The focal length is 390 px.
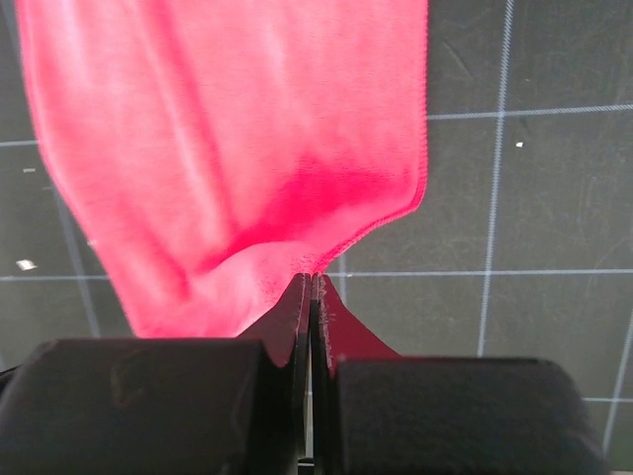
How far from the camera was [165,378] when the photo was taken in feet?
0.106

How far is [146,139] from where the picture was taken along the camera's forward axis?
10.63 inches

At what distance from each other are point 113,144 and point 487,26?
0.846 feet

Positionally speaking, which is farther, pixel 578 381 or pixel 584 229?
pixel 578 381

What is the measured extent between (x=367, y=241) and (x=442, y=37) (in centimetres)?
13.9

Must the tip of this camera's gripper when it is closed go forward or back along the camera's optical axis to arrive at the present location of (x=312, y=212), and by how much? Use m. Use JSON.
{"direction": "forward", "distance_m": 0.119}

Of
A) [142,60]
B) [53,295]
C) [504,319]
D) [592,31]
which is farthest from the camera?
[53,295]

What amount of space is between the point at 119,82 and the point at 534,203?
0.958ft

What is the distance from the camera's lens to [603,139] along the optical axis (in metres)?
0.241

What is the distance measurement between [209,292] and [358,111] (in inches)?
6.38

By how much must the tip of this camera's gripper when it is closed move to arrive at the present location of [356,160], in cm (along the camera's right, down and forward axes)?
(2.8, -6.8, 10.3)

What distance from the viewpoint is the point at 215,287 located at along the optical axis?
274 mm

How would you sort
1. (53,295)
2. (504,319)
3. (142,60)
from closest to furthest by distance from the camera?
(142,60) < (504,319) < (53,295)

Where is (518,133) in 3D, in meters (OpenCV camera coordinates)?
(0.128, -0.066, 0.246)

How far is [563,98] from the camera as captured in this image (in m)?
0.237

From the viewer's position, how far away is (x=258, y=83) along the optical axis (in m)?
0.252

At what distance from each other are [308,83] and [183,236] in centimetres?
13.9

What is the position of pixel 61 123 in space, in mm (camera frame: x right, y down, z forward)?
(-181, -80, 270)

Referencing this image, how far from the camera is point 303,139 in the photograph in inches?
10.05

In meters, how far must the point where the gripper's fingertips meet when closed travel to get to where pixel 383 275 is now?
0.146

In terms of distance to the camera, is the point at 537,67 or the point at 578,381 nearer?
the point at 537,67

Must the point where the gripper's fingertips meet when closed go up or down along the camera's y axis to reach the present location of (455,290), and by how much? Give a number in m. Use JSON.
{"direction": "down", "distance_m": 0.021}

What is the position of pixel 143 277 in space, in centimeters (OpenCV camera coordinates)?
(-13.1, 3.1, 29.1)

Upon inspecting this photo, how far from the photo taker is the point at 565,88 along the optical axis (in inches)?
9.26

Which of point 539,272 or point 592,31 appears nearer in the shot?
point 592,31

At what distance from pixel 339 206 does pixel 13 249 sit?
270 millimetres

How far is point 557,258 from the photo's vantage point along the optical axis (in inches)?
10.55
